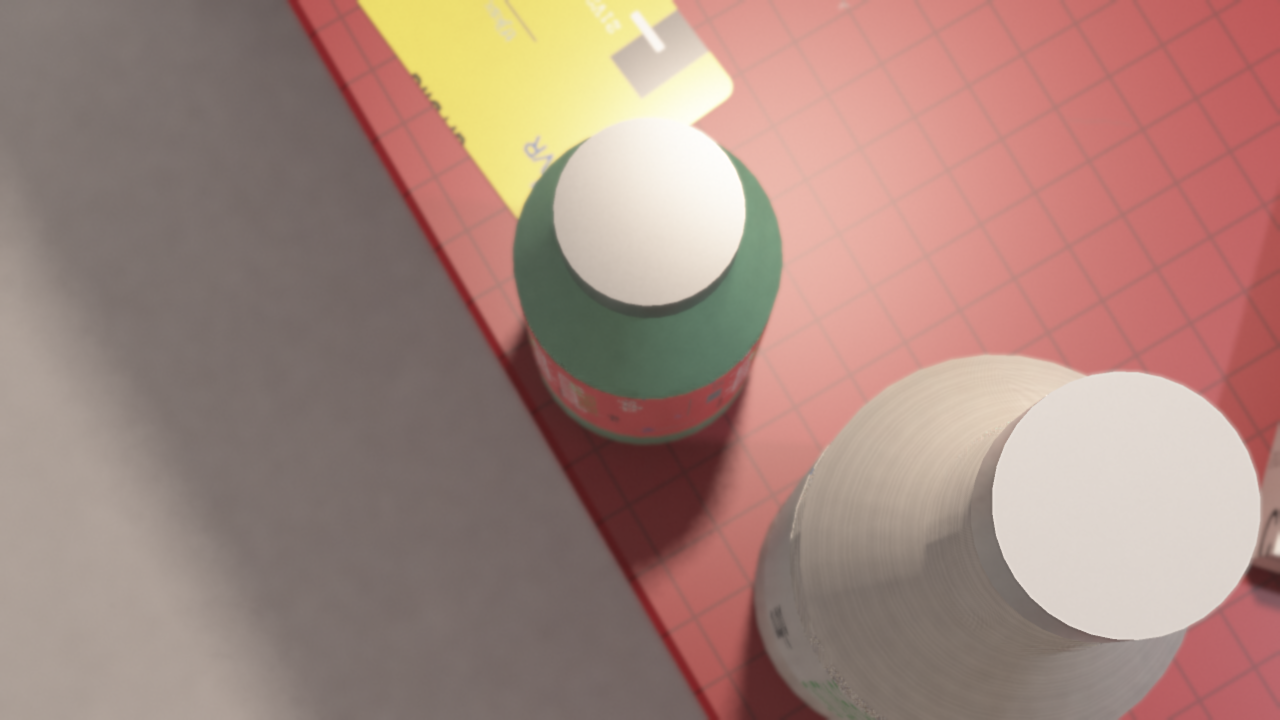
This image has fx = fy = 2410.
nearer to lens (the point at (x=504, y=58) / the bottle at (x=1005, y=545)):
bottle at (x=1005, y=545)
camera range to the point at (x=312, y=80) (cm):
115.8
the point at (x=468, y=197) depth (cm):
50.8
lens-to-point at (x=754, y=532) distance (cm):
49.9
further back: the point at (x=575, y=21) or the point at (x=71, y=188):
point at (x=71, y=188)
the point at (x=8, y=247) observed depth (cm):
114.7
